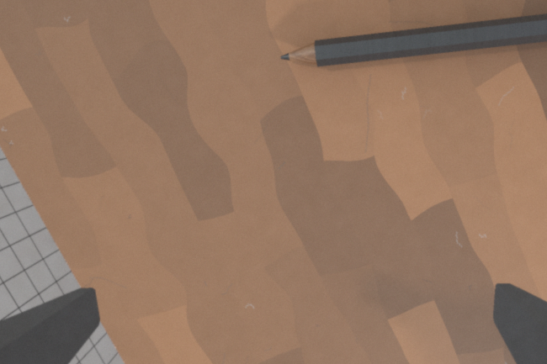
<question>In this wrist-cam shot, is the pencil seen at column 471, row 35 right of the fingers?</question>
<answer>yep</answer>
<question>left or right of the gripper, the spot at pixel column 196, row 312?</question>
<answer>left</answer>
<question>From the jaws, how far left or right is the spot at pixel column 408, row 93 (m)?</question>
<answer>0.039 right</answer>
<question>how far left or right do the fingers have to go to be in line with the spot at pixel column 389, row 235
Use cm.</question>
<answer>3.3 right</answer>
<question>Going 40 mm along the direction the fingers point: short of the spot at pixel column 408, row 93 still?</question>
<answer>yep</answer>
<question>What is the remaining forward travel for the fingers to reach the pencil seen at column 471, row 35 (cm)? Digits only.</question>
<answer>6.7</answer>
